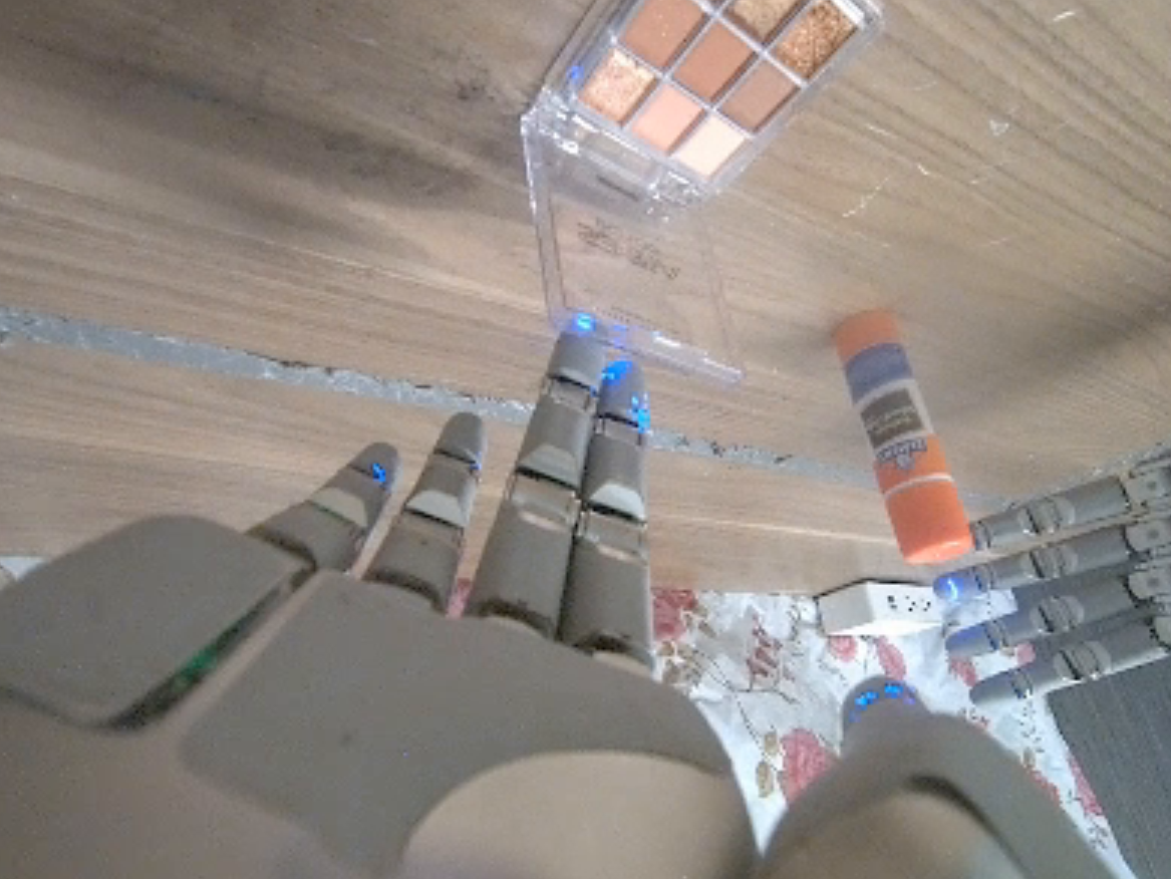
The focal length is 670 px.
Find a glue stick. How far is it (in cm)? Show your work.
Location: (910, 465)
Endpoints: (859, 313), (942, 561)
Size in the image = √((942 - 859)² + (561 - 313)²) = 262 px
Physical size ≈ 10.7 cm
Depth = focal length × physical size / size in the image = 670 × 10.7 / 262 = 27.4 cm
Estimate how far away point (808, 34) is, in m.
0.181
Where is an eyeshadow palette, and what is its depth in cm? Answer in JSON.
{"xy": [729, 16], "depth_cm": 17.5}
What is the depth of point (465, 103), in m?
0.193
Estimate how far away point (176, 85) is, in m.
0.178
